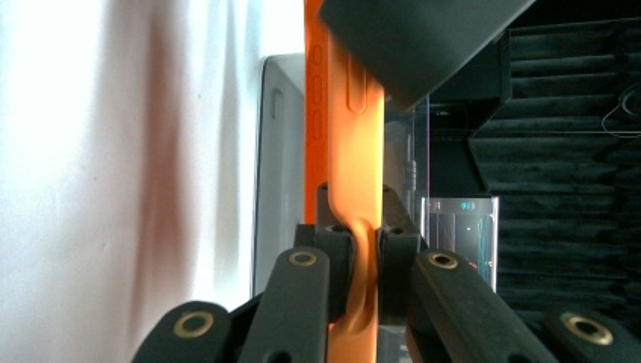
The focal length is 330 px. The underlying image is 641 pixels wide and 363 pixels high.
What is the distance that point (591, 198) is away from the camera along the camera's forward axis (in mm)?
1982

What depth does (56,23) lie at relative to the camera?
8.3 cm

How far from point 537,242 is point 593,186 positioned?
1.531ft

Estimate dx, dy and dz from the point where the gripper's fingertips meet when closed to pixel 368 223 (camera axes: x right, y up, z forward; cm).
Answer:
(0.3, -0.3, -3.4)

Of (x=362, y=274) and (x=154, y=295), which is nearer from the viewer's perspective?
(x=362, y=274)

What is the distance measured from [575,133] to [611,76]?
38.1 centimetres

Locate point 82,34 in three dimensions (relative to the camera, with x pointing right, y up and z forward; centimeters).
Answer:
(-6.5, 4.0, 8.9)

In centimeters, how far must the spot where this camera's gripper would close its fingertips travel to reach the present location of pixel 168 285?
7.4

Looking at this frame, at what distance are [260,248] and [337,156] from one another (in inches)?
5.33

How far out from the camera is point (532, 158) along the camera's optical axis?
6.580 ft

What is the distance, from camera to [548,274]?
2038 millimetres

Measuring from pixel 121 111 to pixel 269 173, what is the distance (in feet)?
0.354

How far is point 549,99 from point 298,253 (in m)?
2.418

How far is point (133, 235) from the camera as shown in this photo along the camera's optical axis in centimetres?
10.7

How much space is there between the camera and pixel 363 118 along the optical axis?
7.4 cm

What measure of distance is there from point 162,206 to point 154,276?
0.025 meters

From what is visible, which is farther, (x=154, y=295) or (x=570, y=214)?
(x=570, y=214)

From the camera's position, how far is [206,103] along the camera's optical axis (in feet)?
0.480

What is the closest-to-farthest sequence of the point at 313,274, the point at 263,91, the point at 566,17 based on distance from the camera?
1. the point at 313,274
2. the point at 263,91
3. the point at 566,17

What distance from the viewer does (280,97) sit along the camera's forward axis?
8.35 inches

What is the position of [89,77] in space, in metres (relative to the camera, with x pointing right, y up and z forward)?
(-0.065, 0.029, 0.092)

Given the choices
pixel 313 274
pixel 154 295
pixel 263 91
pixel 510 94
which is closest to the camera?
pixel 313 274

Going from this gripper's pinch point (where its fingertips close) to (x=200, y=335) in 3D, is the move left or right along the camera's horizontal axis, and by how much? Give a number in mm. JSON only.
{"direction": "left", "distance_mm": 28}

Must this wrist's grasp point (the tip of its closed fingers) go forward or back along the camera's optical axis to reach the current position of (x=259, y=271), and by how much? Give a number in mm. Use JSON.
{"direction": "forward", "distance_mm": 83}

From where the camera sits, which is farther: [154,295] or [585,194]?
[585,194]

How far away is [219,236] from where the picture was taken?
15.8 centimetres

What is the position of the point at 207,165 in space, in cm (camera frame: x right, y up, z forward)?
(-5.1, 0.7, 14.8)
